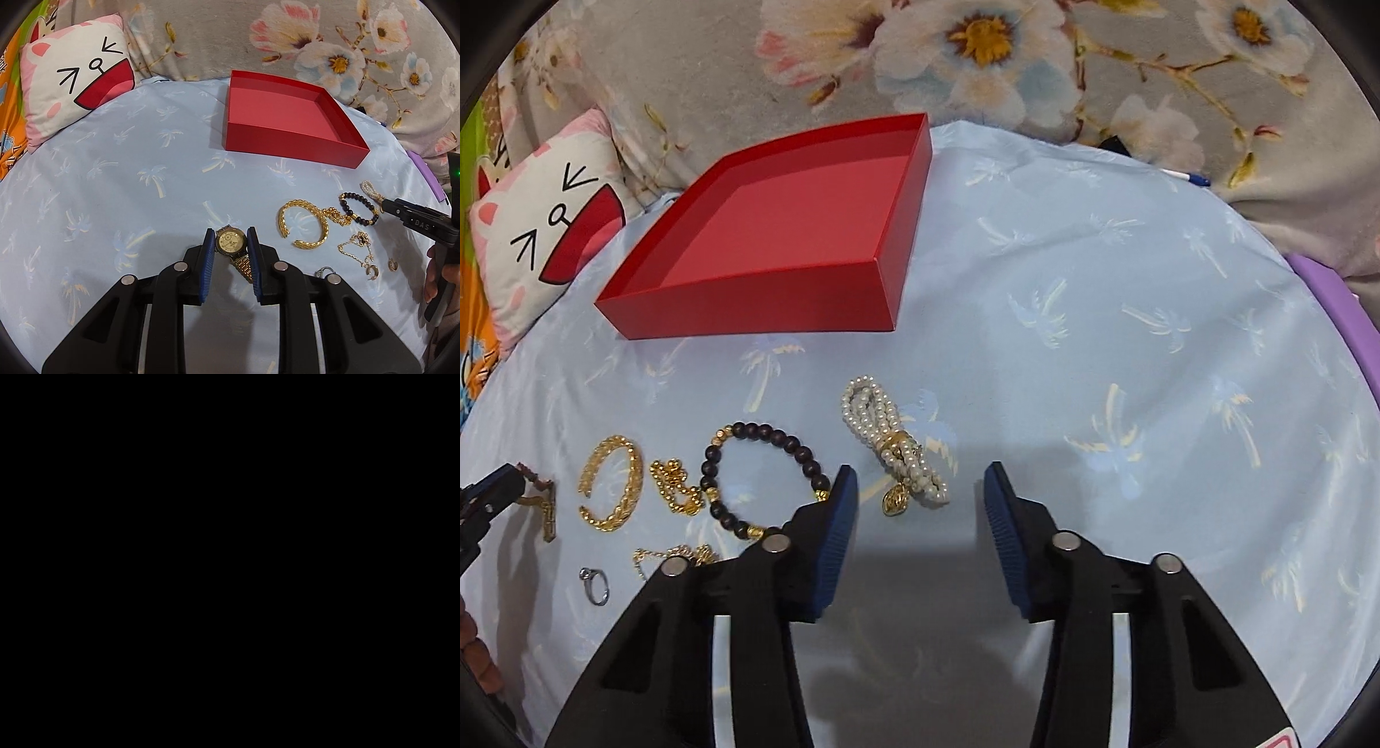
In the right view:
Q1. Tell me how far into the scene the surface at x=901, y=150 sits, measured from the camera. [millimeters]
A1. ~303 mm.

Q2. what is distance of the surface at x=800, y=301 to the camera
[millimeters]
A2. ~175 mm.

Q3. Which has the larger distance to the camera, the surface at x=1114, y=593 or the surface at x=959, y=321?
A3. The surface at x=959, y=321.

